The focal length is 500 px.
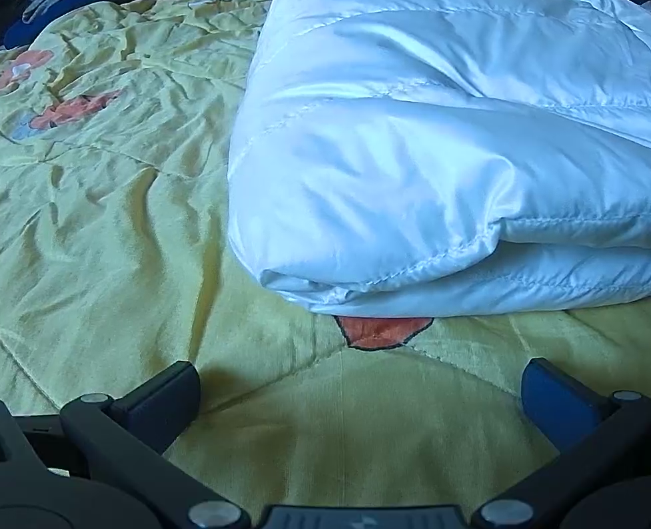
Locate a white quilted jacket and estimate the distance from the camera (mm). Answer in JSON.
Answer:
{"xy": [488, 152], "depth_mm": 119}

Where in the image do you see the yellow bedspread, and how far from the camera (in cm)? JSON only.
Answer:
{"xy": [35, 205], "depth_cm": 23.7}

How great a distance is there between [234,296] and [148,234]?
60 mm

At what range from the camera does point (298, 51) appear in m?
0.17

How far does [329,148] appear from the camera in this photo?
0.445ft

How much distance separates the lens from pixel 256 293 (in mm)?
182

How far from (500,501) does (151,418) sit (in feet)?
0.27

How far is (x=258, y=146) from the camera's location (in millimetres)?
150

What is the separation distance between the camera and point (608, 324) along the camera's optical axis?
158 mm

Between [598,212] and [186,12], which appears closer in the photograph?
[598,212]

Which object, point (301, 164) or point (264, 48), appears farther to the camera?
point (264, 48)

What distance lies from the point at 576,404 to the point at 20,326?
19.1 cm

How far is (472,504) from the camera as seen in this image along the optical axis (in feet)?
0.39

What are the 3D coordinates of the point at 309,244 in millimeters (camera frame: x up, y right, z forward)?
(5, -4, 132)

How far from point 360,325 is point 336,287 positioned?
1.25 inches

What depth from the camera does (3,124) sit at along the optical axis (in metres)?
0.32

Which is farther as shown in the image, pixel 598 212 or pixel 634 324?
pixel 634 324

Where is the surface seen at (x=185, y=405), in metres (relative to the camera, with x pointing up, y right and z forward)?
(-0.039, -0.039, 0.131)

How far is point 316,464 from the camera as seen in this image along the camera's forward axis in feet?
0.43
